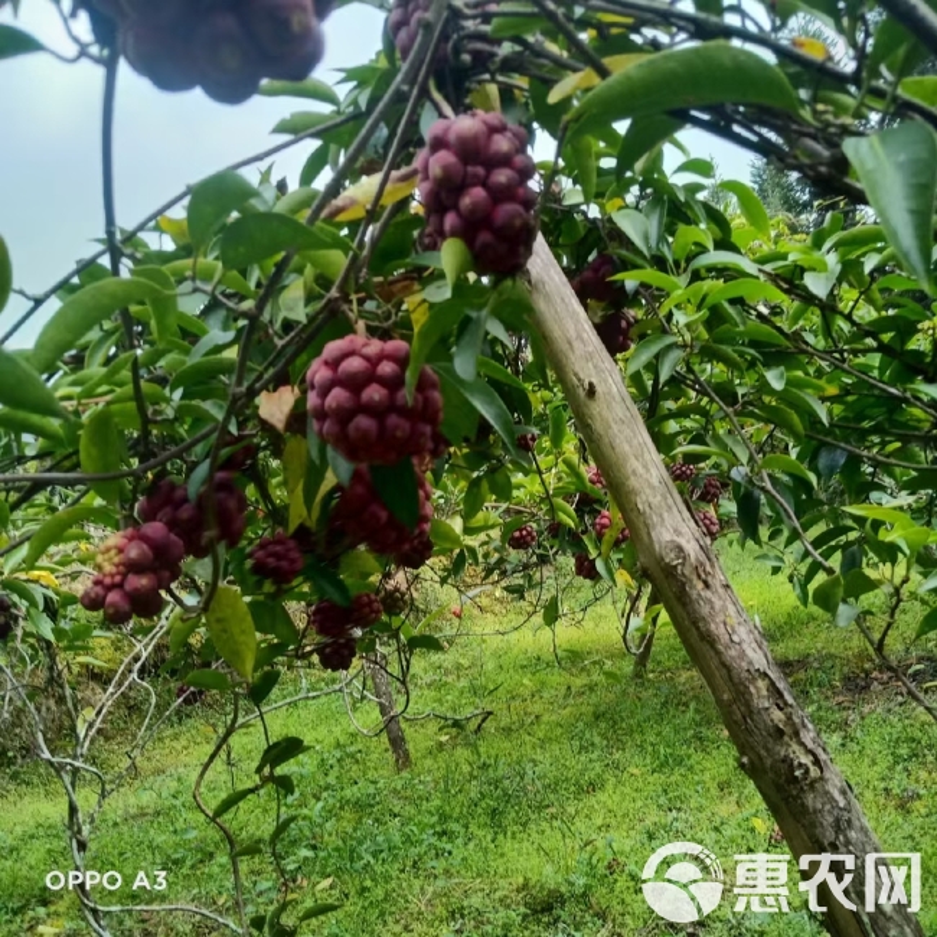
Would a 4 cm slot accommodate the ripe red fruit at (480, 189) widthwise?
[1] Yes
[2] No

2

Length of the ripe red fruit at (480, 189) (longest side)?
[1] 9 cm
[2] 16 cm

1

How far is the yellowing leaf at (591, 77) from me, looking through this camera?
[1] 81 cm
[2] 47 cm
[3] 27 cm

1

